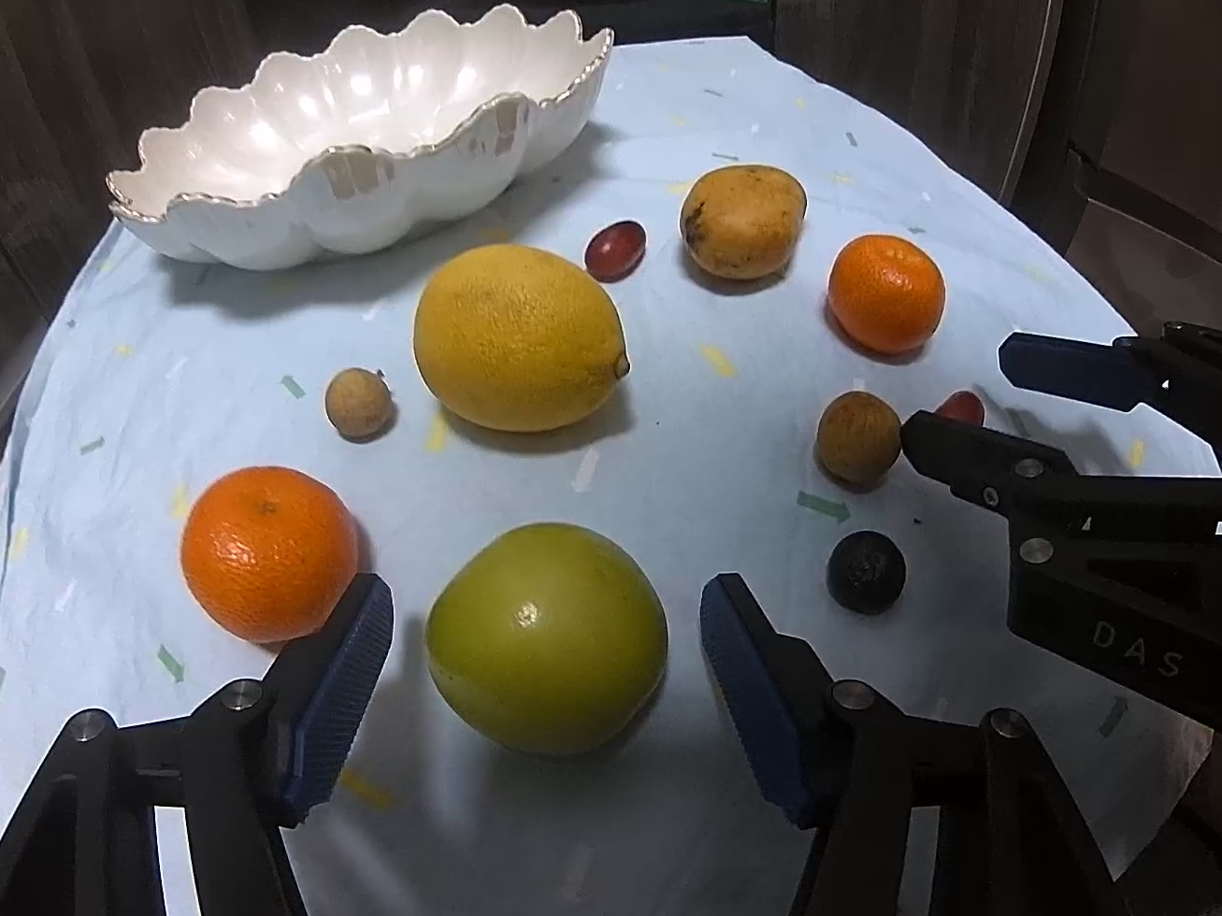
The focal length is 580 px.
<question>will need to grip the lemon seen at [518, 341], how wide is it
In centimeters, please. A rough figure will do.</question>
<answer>About 6 centimeters</answer>
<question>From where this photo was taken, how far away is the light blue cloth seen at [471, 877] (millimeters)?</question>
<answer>About 96 millimeters</answer>
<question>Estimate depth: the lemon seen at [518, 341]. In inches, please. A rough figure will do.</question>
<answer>About 6 inches</answer>
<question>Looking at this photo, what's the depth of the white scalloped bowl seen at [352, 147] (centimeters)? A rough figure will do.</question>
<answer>About 17 centimeters</answer>
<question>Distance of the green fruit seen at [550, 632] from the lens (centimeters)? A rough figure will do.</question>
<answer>About 9 centimeters</answer>
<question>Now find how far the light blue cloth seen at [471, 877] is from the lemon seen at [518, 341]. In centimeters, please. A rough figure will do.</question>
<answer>About 13 centimeters</answer>
